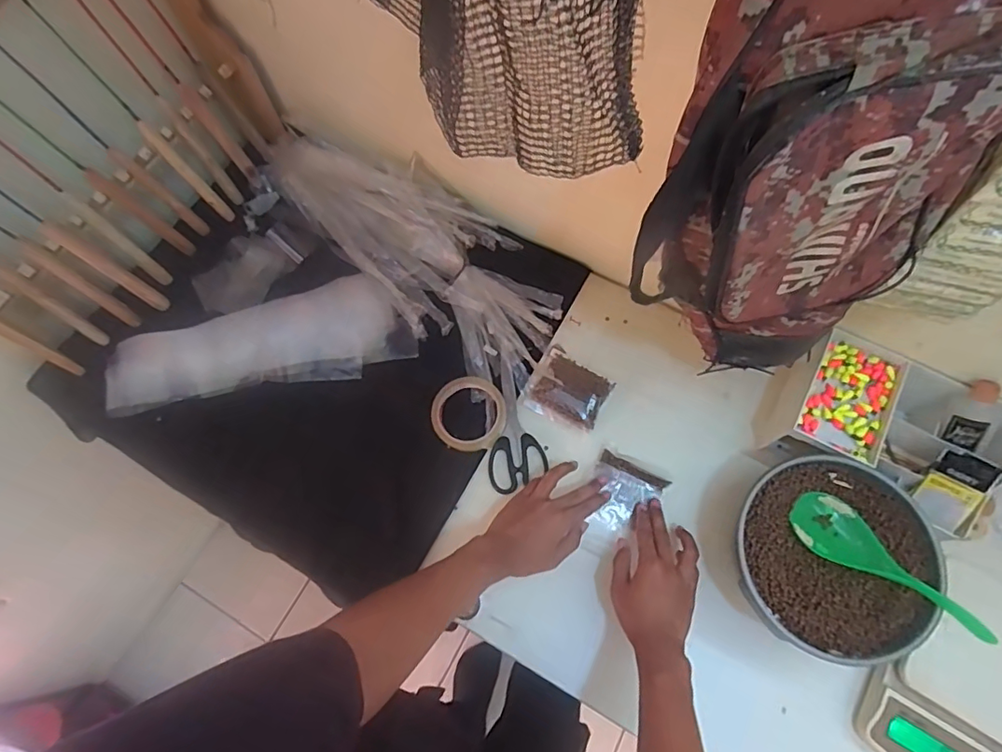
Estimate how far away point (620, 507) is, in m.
0.64
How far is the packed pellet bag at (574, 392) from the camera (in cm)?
69.0
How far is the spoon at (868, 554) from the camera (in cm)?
53.8
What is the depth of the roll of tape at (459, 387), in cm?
69.4
